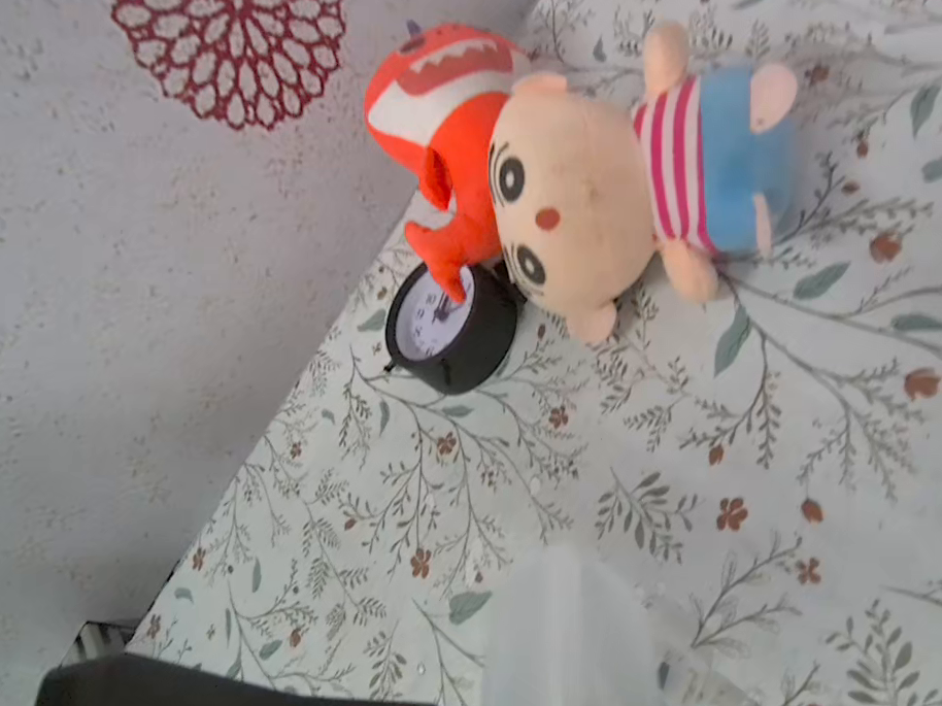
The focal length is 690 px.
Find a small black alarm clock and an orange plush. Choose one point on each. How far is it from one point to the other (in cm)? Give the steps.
Small black alarm clock: pixel (447, 339), depth ≈ 45.8 cm
Orange plush: pixel (440, 86), depth ≈ 46.9 cm
Gap across the image ≈ 16.1 cm
Depth gap = 46.9 − 45.8 = 1.1 cm
Total distance = √(gap across the image² + depth gap²) = √(16.1² + 1.1²) = 16.1 cm
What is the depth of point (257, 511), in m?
0.56
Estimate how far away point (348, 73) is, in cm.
60.4
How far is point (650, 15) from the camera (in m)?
0.53
